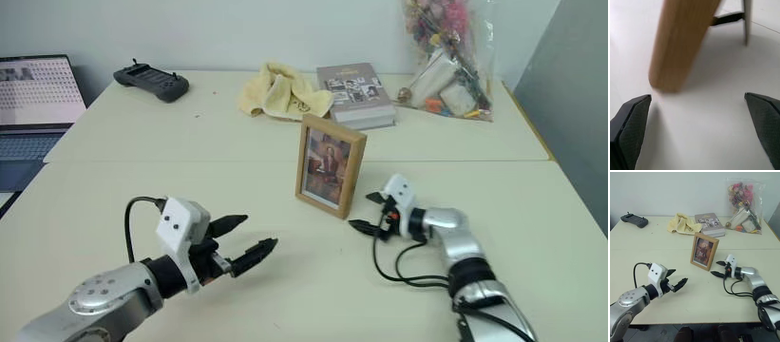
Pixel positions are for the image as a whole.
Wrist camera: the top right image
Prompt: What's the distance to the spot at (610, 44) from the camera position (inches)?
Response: 6.5 inches

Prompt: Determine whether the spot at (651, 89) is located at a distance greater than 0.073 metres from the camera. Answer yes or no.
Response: yes

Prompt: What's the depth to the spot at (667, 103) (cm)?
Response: 10.8 centimetres

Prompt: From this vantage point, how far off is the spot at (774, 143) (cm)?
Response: 7.3 centimetres

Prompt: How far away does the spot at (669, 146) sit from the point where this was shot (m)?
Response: 0.086 metres

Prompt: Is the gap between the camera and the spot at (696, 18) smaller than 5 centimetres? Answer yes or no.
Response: no

